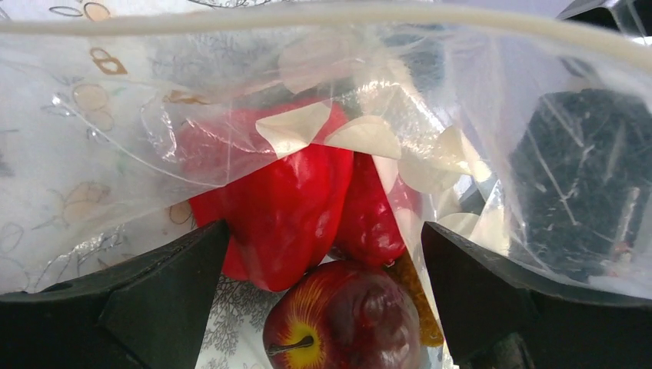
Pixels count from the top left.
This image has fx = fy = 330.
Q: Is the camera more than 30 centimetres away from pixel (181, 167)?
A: no
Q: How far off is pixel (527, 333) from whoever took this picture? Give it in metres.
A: 0.070 metres
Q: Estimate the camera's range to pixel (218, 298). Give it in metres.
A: 0.174 metres
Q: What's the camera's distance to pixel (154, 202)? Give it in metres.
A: 0.151 metres
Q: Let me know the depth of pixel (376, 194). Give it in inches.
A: 6.6 inches
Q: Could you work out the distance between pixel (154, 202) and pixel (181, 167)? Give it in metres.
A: 0.021 metres
